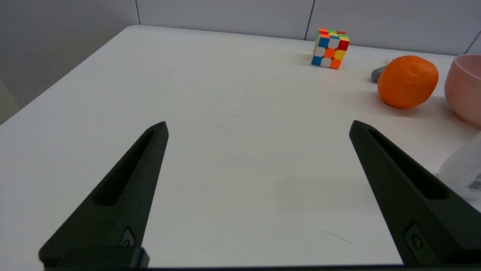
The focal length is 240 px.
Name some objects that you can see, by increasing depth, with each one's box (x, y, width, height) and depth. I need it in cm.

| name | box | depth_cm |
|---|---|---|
| white plastic bottle | [438, 132, 43, 67] | 24.4 |
| pink bowl | [445, 55, 36, 74] | 33.1 |
| orange fruit | [377, 55, 62, 53] | 34.0 |
| gray object | [371, 65, 16, 17] | 44.0 |
| rubik's cube | [311, 28, 39, 41] | 45.3 |
| gray object | [307, 0, 174, 55] | 55.9 |
| gray object | [137, 0, 176, 40] | 56.4 |

